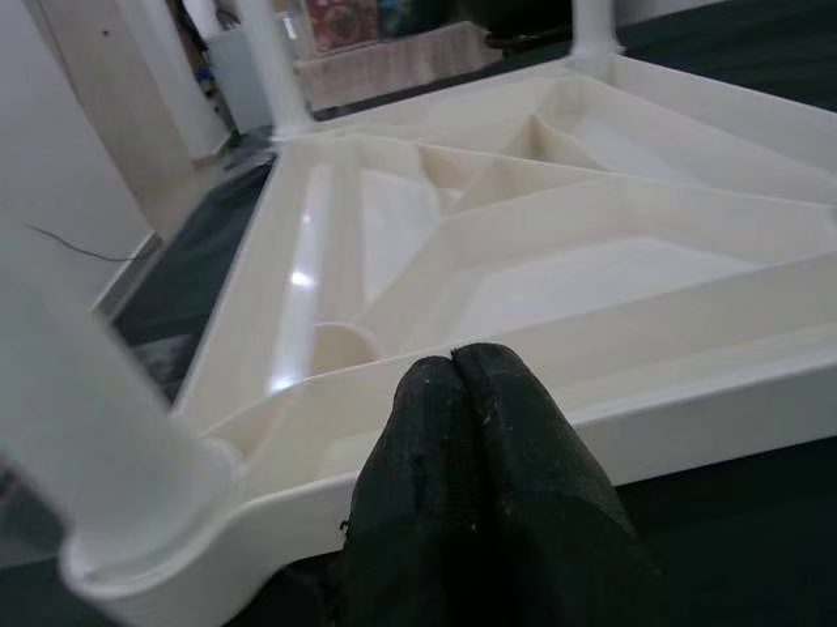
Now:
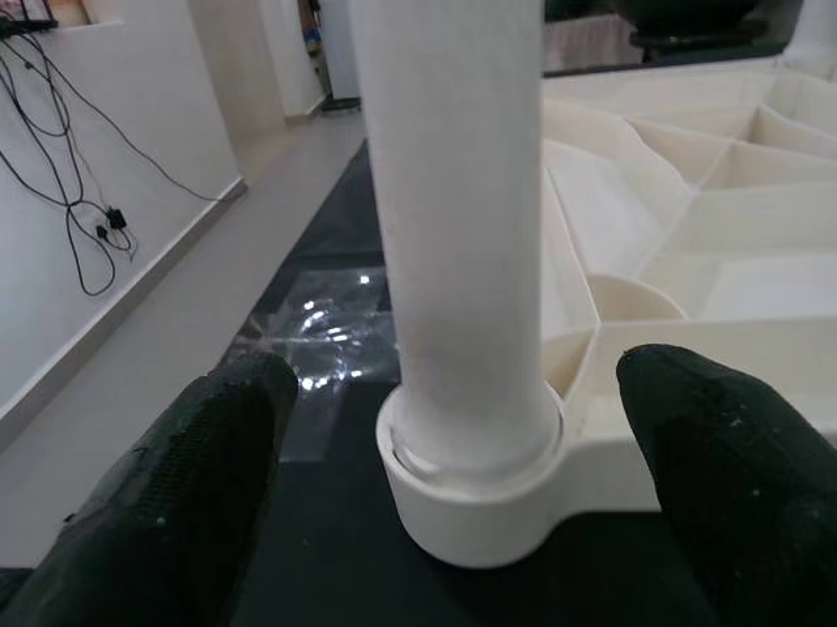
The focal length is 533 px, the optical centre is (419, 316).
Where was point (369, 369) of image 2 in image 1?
hidden
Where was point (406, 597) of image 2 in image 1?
out of view
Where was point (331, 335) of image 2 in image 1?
hidden
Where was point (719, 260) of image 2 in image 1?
[473, 279]
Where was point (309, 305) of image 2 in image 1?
hidden
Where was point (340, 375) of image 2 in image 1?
hidden
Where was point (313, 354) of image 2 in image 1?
hidden
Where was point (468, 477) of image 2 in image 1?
[122, 569]
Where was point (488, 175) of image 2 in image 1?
out of view
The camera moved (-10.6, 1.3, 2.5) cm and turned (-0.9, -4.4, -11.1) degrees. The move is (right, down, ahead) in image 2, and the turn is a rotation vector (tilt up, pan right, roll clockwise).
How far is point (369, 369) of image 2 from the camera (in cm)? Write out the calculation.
Match in image 1: hidden, so can't triangulate
Depth by eye ≈ 26.0 cm
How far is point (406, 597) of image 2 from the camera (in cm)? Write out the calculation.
Match in image 1: out of view, so can't triangulate
Depth by eye ≈ 16.4 cm
